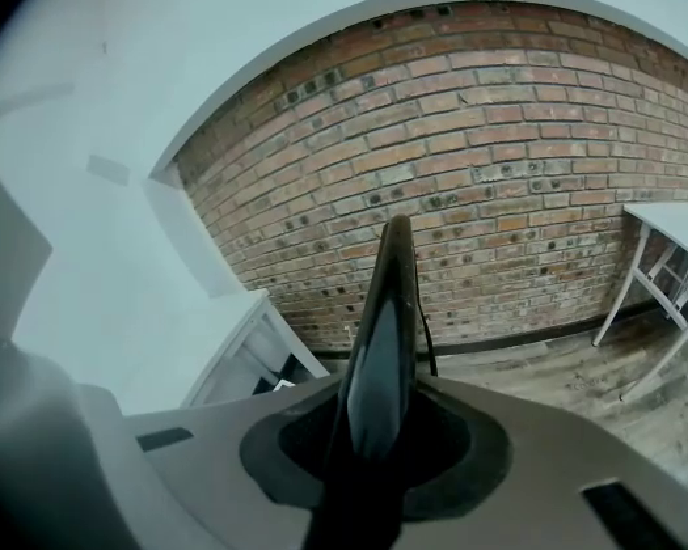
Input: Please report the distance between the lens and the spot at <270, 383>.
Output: ~1.274m
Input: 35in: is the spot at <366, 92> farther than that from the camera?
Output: No
